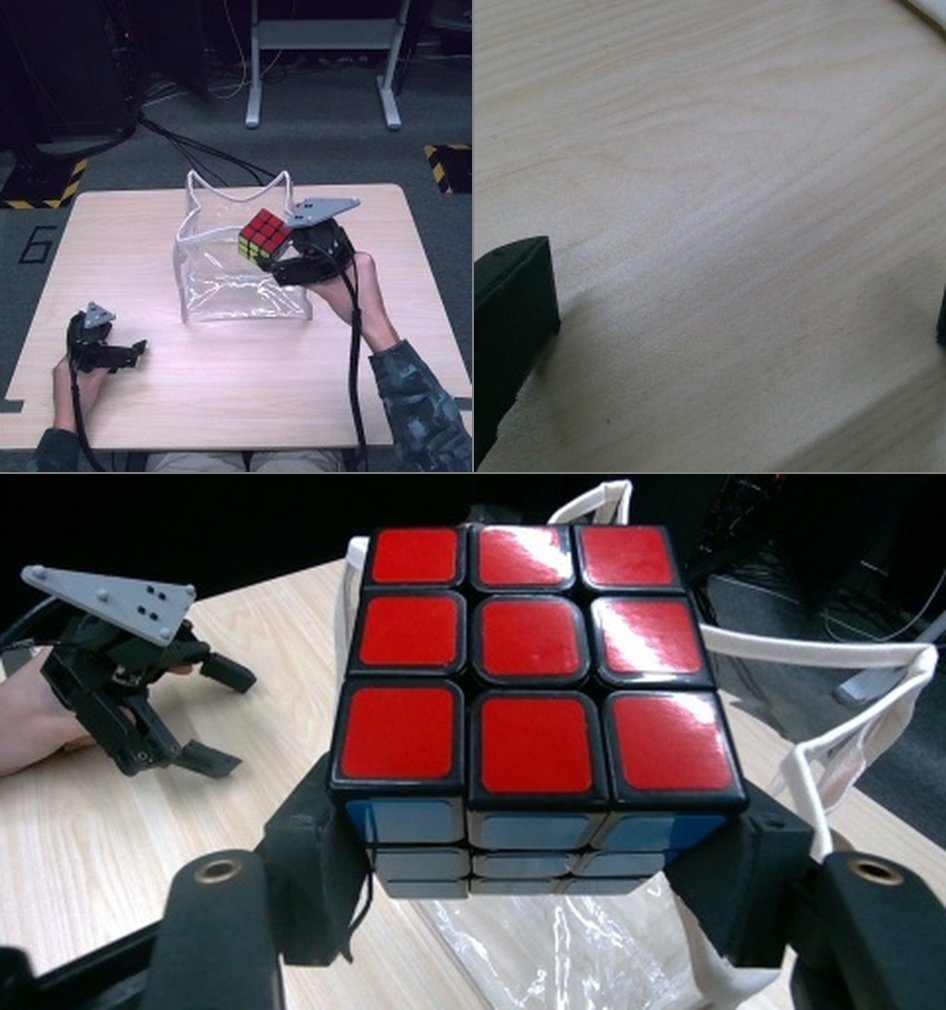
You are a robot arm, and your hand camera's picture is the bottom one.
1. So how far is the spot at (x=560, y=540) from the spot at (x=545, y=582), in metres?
That's roughly 0.012 m.
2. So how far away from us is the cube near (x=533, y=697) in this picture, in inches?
Maybe 3.0 in.
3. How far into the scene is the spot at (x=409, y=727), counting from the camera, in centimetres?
Its depth is about 7.2 cm.
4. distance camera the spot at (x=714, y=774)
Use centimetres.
The depth is 7.0 cm.
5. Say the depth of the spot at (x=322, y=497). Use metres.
About 1.167 m.
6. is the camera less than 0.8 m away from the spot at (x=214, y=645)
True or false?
true
